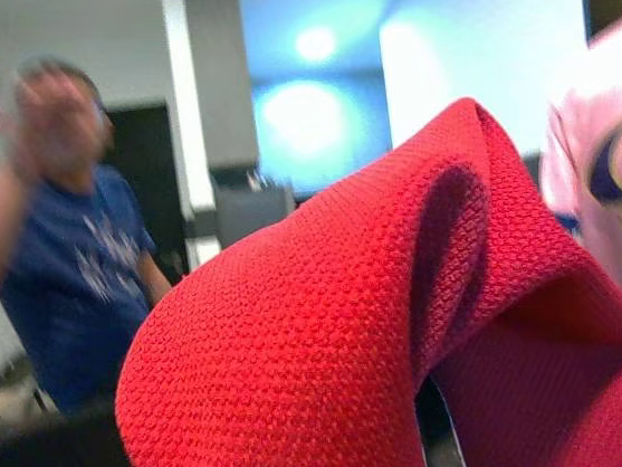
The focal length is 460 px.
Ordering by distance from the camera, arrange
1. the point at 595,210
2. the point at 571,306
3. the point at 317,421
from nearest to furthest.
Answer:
the point at 317,421
the point at 571,306
the point at 595,210

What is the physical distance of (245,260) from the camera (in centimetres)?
7.1

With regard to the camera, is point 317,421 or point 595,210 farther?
point 595,210

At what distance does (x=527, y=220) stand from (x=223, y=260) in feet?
0.162

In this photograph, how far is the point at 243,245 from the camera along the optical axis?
76 millimetres

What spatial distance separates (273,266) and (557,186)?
2.179 ft

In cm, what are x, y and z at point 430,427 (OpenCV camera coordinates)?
(2.1, 3.4, 7.8)

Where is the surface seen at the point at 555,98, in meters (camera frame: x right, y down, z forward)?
(0.333, -0.184, 0.623)

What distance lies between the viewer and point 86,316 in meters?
1.003

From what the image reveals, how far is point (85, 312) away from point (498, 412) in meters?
1.069

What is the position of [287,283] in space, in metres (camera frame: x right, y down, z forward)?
(-0.003, 0.007, 0.062)

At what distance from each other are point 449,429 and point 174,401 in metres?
0.047

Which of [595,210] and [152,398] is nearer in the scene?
[152,398]

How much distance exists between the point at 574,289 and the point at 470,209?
0.031m

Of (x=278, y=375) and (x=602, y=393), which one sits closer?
(x=278, y=375)

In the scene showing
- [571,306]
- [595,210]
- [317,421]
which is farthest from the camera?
[595,210]

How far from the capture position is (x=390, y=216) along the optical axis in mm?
63

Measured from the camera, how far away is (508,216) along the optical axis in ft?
0.236

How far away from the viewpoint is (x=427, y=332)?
2.53 inches

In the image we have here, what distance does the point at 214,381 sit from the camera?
6.1 cm

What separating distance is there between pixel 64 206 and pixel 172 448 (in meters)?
1.082

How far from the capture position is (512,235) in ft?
0.232

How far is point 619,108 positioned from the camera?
530mm
